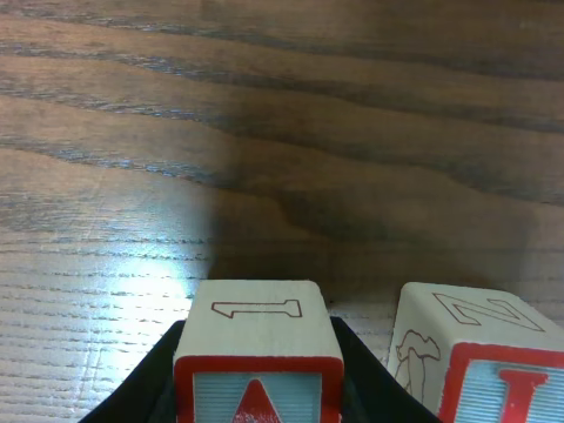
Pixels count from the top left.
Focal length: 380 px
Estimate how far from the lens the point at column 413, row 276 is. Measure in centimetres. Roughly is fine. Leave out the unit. 11
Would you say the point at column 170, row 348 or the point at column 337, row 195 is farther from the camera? point at column 337, row 195
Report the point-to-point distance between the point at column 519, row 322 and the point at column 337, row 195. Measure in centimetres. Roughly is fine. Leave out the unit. 5
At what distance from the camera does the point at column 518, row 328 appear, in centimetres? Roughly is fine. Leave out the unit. 9
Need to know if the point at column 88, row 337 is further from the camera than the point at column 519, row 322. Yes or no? Yes
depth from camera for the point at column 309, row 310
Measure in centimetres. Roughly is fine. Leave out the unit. 8
